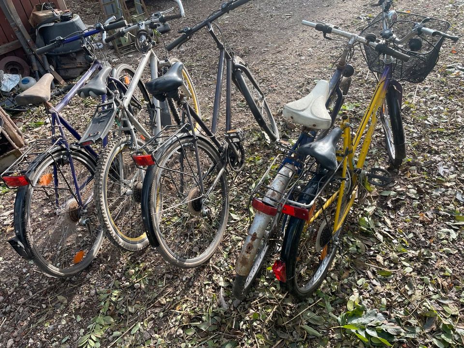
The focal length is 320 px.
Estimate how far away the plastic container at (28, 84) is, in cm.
635.5
